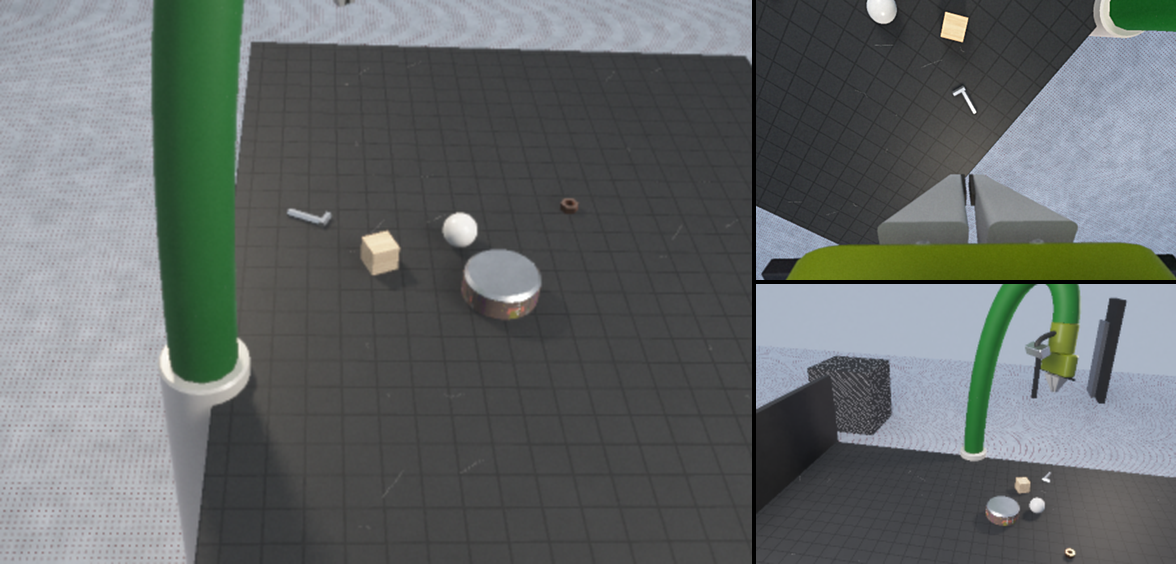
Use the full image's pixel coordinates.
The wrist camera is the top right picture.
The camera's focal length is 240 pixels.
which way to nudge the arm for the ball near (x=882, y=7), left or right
left
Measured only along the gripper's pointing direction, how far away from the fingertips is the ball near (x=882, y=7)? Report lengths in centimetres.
26.0 cm
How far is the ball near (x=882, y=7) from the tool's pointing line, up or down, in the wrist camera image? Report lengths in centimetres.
8.2 cm up
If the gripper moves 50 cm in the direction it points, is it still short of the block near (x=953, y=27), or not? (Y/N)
N
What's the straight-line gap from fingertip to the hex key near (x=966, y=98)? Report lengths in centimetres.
28.5 cm
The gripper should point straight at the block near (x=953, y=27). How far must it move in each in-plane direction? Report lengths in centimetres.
0.0 cm to the left, 5.8 cm up
